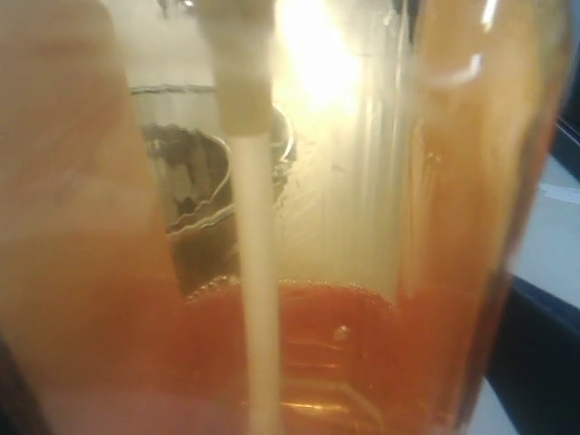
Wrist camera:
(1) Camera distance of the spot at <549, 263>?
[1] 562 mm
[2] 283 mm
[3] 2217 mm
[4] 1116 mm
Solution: [2]
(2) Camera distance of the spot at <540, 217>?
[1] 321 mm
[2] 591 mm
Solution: [1]
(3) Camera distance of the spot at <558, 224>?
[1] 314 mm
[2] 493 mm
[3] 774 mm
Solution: [1]
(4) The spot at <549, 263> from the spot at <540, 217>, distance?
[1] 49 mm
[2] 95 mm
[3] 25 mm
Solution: [1]
